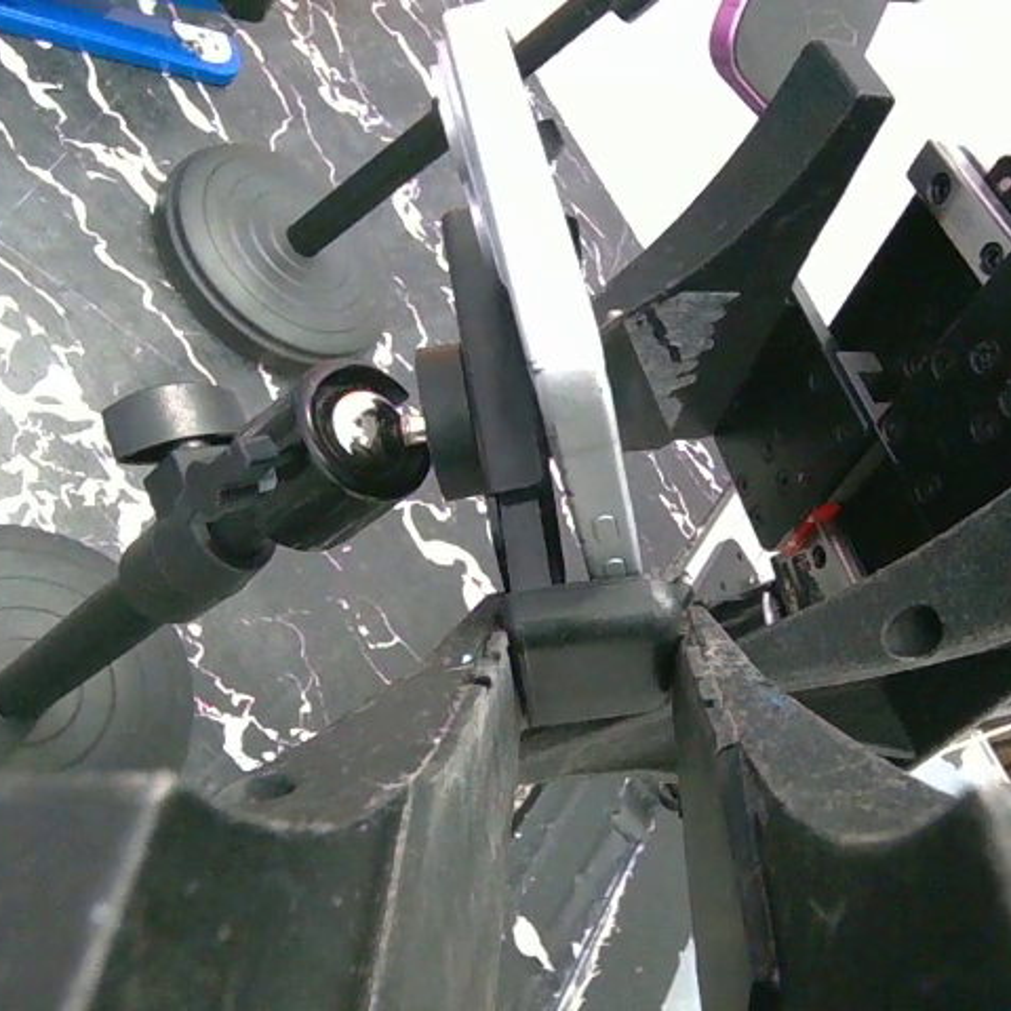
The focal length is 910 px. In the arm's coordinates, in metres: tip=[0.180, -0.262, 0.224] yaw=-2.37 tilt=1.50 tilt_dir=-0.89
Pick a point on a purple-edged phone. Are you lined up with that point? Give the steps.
Purple-edged phone: at (746, 62)
Where the gripper would land if lowered straight down: (49, 836)
Error right in the picture ≈ 0.037 m
Error up in the picture ≈ 0.184 m
Picture right, in the arm's axes = (cos(yaw), sin(yaw)) = (cos(-2.37), sin(-2.37)) = (-0.717, -0.697)
Picture up, in the arm's axes = (-sin(yaw), cos(yaw)) = (0.697, -0.717)
Move = error right × picture right + error up × picture up = 0.037 × (-0.717, -0.697) + 0.184 × (0.697, -0.717) = (0.102, -0.158) m
Target = tip + move = (0.180, -0.262) + (0.102, -0.158) = (0.282, -0.420) m
Distance to move = √(0.102² + (-0.158)²) = 0.188 m
Lined up (within 0.02 m)? 0.188 ≥ 0.02, so no
